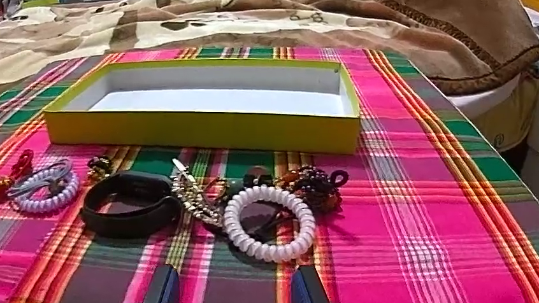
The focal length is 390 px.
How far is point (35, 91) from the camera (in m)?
0.492
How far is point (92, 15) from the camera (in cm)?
132.4
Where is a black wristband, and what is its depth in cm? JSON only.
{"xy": [127, 183], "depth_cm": 27.0}
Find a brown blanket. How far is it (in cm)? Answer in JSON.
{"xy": [470, 37], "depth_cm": 78.9}
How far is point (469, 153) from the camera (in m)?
0.304
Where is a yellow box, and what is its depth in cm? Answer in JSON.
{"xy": [290, 120], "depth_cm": 30.0}
